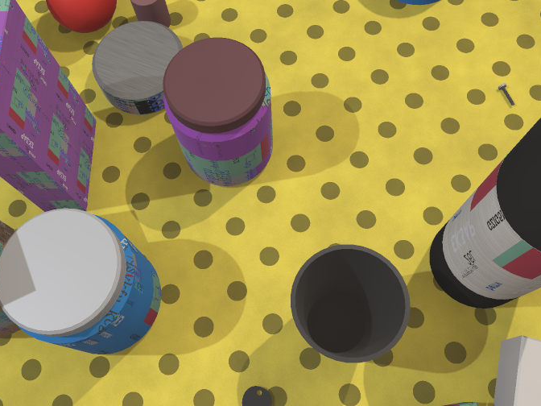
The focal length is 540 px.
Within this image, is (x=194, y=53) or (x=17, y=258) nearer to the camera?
(x=17, y=258)

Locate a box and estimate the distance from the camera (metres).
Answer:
(14,105), 0.343 metres

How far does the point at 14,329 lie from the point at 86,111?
195 millimetres

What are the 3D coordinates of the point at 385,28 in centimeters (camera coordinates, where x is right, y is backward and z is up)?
(11.1, -52.7, 16.9)

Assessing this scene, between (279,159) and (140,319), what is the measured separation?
18.5 centimetres

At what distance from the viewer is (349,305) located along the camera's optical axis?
0.431 metres

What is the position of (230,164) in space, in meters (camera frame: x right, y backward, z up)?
(-0.032, -0.427, 0.030)

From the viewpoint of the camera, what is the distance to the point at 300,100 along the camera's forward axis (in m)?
0.502

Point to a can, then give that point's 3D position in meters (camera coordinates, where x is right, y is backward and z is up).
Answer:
(135, 65), at (-0.121, -0.479, 0.123)

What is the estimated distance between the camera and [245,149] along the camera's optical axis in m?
0.413

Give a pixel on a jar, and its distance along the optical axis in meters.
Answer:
(77, 283), 0.334 meters

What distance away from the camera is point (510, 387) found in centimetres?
38.3

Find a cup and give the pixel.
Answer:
(350, 303)

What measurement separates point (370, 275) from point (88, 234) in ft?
0.627

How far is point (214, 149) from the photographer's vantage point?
39.9cm

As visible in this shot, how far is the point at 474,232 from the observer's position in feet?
1.126

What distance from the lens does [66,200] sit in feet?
1.450

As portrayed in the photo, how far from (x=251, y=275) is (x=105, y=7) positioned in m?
0.287

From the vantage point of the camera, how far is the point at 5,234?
1.440 ft

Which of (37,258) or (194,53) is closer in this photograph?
(37,258)
